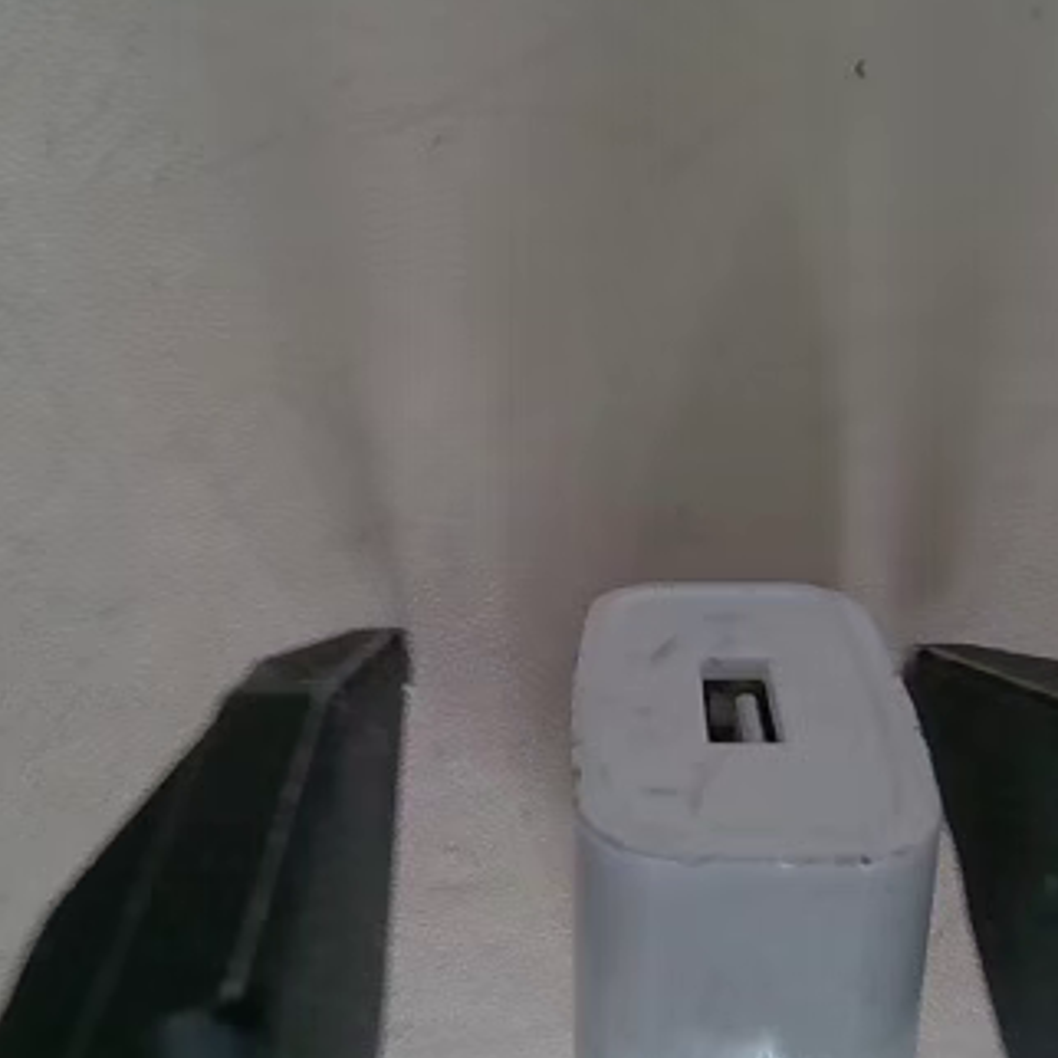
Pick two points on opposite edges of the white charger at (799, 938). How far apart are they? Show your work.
Physical size ≈ 2.3 cm
Opposite edges: (576, 938), (928, 938)
Size in the image = 928 - 576 = 352 px
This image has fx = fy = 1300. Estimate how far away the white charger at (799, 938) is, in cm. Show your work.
Distance = focal length * physical size / size in the image = 1300 * 2.3 / 352 = 8.5 cm
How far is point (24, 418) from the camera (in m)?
0.107
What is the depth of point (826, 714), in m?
0.089
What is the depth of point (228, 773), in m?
0.075
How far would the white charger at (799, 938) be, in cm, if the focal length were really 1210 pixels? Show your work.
Distance = focal length * physical size / size in the image = 1210 * 2.3 / 352 = 7.9 cm
